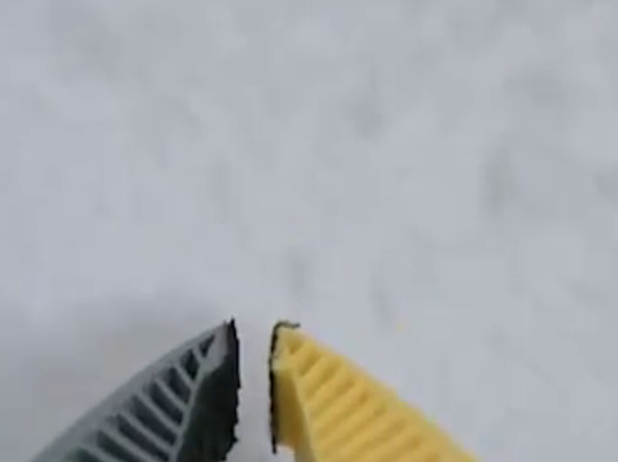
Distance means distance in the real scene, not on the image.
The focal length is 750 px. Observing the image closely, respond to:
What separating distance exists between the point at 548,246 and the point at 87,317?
0.093 meters

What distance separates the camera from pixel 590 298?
0.145m

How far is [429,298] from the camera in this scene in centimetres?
14.8

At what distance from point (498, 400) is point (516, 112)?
0.056 m

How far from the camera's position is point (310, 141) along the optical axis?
6.09 inches

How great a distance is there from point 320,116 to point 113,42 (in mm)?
48

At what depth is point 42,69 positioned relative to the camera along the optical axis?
163 millimetres

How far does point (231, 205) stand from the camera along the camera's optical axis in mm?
154

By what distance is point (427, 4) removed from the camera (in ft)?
0.513

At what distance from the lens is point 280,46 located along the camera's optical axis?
15.8cm

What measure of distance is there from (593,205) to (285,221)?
0.196 ft

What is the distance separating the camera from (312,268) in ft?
0.494

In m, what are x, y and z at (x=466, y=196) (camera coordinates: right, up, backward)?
(0.031, 0.007, -0.150)

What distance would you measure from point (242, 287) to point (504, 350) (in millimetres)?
52

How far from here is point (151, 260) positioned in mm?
154

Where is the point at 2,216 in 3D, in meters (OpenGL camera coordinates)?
(-0.065, 0.003, -0.159)

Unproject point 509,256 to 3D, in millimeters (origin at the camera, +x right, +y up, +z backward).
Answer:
(39, -5, -147)

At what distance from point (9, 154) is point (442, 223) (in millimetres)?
92
